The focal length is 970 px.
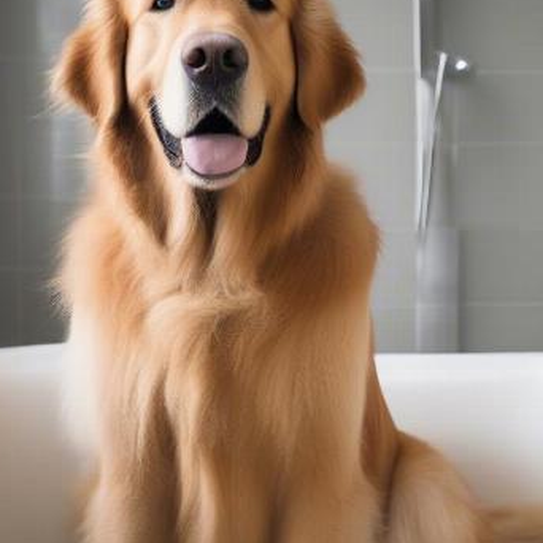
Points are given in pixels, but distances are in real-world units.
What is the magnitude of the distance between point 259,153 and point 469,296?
167 centimetres

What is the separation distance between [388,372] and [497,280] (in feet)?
3.07

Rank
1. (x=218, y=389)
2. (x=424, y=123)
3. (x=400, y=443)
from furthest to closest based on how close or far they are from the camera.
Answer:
(x=424, y=123)
(x=400, y=443)
(x=218, y=389)

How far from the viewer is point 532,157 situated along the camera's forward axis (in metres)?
2.66

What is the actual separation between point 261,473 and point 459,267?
1677 millimetres

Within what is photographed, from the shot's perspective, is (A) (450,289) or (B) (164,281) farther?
(A) (450,289)

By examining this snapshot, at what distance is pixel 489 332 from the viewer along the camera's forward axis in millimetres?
2669

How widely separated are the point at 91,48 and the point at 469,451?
1.05 metres

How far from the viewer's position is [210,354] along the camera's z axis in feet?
3.48

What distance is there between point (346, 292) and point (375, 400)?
29 cm

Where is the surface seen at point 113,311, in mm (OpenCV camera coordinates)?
(-184, 47, 1119)

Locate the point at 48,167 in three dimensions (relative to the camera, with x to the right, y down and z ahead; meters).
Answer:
(-0.60, -0.28, 2.58)

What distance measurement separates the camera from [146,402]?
1.07m

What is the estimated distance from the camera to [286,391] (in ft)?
3.44

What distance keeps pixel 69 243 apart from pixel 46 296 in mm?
1374

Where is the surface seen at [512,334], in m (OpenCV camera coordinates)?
(0.65, 0.17, 2.68)

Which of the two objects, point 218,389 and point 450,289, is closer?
point 218,389

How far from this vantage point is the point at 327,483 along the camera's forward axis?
1063 millimetres

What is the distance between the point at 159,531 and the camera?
1.11m

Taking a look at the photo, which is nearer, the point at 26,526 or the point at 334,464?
the point at 334,464

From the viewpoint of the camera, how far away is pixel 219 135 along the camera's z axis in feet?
3.40

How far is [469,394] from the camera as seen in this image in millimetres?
1827

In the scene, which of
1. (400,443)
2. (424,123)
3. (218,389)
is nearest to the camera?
(218,389)
